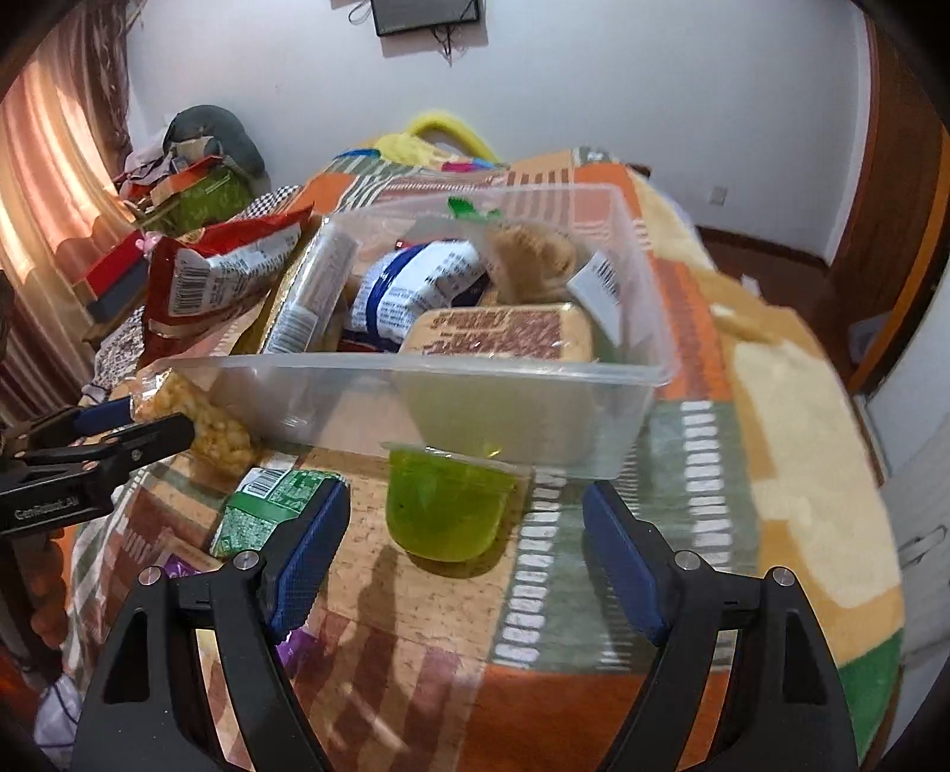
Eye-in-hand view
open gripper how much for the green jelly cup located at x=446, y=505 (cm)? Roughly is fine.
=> 4 cm
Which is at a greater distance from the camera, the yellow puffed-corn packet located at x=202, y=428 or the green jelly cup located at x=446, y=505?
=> the yellow puffed-corn packet
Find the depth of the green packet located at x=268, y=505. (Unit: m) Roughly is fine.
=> 0.14 m
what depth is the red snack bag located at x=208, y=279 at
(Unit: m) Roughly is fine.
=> 0.14 m
